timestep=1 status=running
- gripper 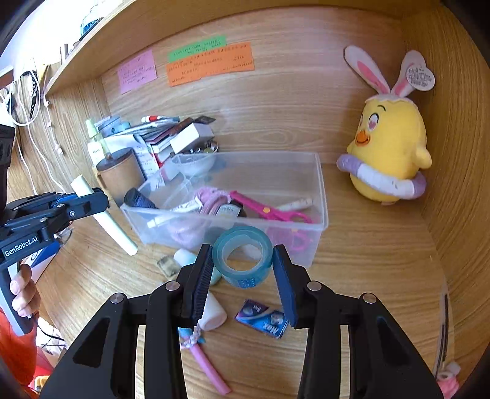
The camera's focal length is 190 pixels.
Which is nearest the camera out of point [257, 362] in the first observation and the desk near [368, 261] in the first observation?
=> point [257, 362] in the first observation
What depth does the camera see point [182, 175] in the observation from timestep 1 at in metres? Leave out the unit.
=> 0.363
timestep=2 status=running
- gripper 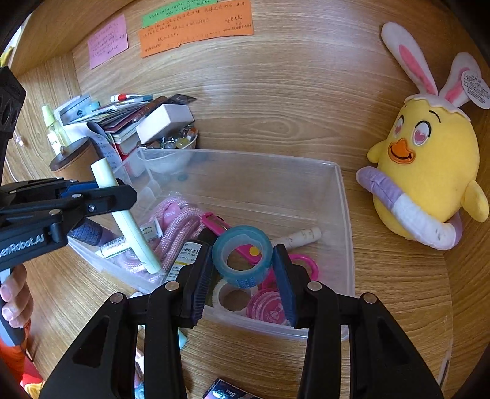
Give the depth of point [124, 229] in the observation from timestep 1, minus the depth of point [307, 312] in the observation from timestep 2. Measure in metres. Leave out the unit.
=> 0.245
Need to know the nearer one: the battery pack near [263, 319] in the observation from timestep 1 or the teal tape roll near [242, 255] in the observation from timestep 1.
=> battery pack
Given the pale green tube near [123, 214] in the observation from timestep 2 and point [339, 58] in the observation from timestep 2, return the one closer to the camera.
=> pale green tube near [123, 214] in the observation from timestep 2
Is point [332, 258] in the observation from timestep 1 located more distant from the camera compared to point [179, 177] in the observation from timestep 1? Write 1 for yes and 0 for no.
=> 0
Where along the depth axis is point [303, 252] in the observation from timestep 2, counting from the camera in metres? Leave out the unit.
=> 0.187
